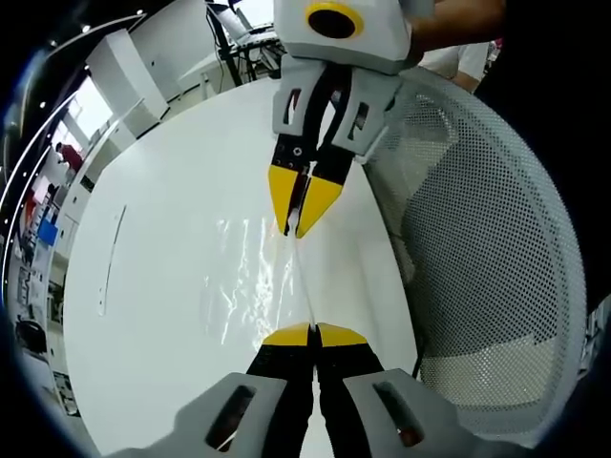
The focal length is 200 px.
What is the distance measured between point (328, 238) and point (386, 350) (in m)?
0.149

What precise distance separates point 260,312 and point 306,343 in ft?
0.495

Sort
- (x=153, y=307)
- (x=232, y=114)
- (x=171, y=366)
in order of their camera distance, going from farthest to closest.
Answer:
(x=232, y=114), (x=153, y=307), (x=171, y=366)

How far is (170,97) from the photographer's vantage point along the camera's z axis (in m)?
2.909

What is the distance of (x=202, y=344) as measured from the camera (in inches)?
8.05

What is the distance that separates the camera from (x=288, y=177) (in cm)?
14.6

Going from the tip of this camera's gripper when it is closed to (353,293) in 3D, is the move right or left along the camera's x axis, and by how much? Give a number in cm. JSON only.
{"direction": "right", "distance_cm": 4.9}

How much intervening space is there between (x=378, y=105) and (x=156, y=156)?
2.115 feet

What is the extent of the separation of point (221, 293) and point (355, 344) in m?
0.206

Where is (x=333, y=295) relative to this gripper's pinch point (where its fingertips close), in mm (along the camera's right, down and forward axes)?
(27, 21, 90)

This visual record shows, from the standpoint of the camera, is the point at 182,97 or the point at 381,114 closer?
the point at 381,114

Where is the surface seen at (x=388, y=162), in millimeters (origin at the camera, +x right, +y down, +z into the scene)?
(109, -96, 262)

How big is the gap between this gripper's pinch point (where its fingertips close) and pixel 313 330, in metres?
0.021

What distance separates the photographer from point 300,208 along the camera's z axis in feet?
0.519

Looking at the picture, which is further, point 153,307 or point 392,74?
point 153,307

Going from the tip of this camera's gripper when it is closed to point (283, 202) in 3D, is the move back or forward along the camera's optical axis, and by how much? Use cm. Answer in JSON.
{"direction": "forward", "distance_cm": 3.1}

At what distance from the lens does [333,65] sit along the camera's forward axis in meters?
0.105

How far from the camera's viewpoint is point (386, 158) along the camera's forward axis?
10.40 inches

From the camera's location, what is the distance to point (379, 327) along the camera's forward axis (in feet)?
0.620

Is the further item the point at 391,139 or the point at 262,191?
the point at 262,191

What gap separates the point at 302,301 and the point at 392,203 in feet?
0.584

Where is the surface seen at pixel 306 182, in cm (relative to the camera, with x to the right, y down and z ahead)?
(-0.3, -3.5, 14.7)

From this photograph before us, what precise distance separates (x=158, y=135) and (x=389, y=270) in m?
0.839

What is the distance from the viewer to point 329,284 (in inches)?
8.66

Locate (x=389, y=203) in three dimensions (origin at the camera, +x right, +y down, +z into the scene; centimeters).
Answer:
(11.2, -3.7, 27.1)

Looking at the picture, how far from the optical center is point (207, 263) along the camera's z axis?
25.7 cm

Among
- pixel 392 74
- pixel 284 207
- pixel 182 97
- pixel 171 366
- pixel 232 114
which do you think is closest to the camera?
pixel 392 74
